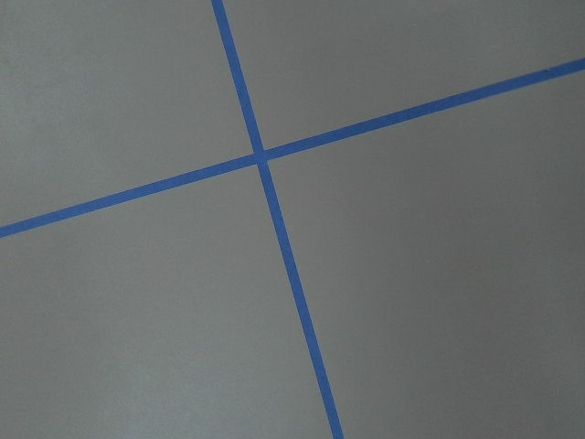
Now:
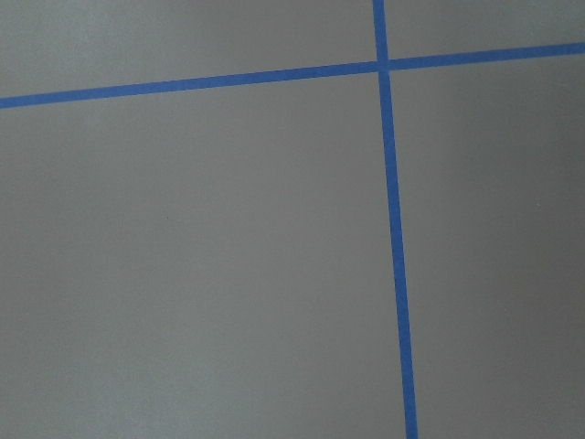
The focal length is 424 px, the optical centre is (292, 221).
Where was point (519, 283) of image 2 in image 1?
[423, 333]
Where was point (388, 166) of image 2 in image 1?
[284, 250]
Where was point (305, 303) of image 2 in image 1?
[235, 386]
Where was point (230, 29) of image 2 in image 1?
[113, 148]
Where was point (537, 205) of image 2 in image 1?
[426, 260]
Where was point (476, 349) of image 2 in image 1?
[395, 399]
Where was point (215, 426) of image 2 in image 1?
out of view
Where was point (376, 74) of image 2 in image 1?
[255, 166]
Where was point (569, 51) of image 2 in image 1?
[430, 110]
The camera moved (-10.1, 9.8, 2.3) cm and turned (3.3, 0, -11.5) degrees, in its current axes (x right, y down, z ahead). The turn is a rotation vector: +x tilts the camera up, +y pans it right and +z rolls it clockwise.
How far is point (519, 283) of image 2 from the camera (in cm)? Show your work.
In image 1: (423, 333)
Lens distortion: small
Without the rotation = (423, 333) rotated by (-3.3, 0, 11.5) degrees = (398, 384)
Shift in x = 398 - 519 = -121 px
Pixels from centre = 398 - 292 = 106 px
Depth = (focal length × move right - pixels from centre × move ahead) / shift = (424 × (-10.1) - 106 × 2.3) / (-121) = (-4282.4 - 243.8) / (-121) = -4526.2 / (-121) = 37.4 cm
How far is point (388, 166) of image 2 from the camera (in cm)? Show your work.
In image 1: (284, 250)
Lens distortion: small
Without the rotation = (284, 250) rotated by (-3.3, 0, 11.5) degrees = (276, 272)
Shift in x = 276 - 388 = -112 px
Pixels from centre = 276 - 292 = -16 px
Depth = (focal length × move right - pixels from centre × move ahead) / shift = (424 × (-10.1) - (-16) × 2.3) / (-112) = (-4282.4 - (-36.8)) / (-112) = -4245.6 / (-112) = 37.9 cm
